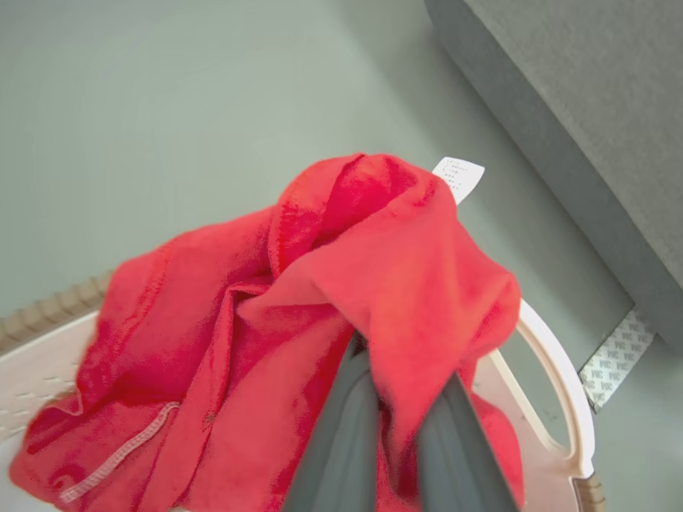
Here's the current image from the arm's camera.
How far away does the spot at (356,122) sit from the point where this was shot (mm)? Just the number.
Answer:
393
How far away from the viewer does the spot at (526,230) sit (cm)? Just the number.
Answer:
37.7
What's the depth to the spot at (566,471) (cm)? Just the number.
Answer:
14.1
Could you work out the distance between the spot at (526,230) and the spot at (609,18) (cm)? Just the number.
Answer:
21.2
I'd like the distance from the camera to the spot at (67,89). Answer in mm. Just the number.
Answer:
349
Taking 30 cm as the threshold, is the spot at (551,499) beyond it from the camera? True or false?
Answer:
False.
